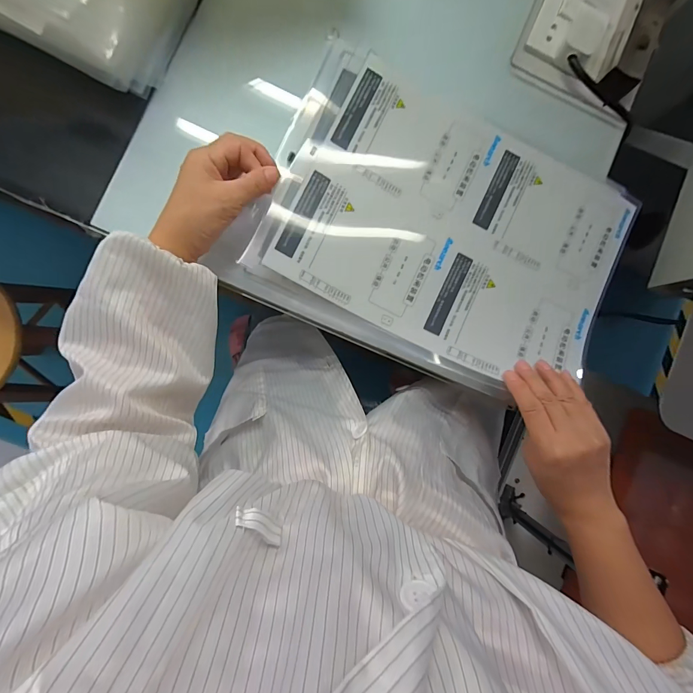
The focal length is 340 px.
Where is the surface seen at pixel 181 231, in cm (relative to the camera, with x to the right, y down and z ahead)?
(-14.3, -9.9, 29.4)

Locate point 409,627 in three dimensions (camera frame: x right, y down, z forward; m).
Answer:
(0.026, 0.116, 0.140)

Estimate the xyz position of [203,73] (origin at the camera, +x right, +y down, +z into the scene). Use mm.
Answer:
(-247, -473, 591)

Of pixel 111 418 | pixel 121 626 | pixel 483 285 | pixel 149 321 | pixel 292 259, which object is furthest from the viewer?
pixel 483 285

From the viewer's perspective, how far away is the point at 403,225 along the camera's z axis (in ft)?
1.256

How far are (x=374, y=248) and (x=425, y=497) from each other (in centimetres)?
25.4

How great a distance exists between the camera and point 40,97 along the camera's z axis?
470mm

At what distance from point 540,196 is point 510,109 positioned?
0.111 metres

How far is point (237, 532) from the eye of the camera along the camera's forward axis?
6.65 inches

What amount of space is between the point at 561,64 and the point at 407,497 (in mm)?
535

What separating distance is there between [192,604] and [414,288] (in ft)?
1.073

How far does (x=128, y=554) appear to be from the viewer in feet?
0.486

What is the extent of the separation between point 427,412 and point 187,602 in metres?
0.324

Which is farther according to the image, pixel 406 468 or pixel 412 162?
pixel 412 162

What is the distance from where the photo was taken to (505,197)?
39.9 cm

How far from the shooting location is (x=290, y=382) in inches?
17.72

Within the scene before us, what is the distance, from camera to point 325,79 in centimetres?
38.3

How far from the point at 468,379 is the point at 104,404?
0.341m

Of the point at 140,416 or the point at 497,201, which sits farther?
the point at 497,201

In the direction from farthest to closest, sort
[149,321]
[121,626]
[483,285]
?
[483,285] > [149,321] > [121,626]

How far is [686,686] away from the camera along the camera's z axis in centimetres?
26.2

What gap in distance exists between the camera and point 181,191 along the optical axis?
292mm

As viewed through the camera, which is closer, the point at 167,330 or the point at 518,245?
the point at 167,330
